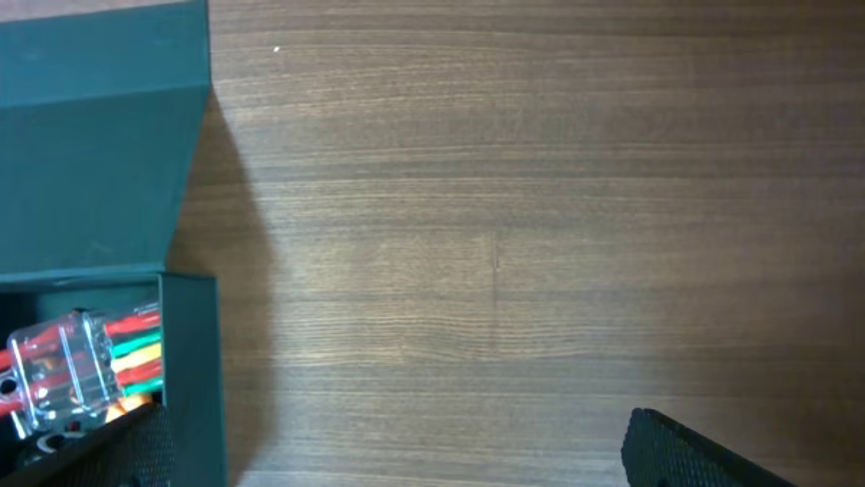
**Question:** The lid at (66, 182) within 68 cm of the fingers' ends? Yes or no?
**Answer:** yes

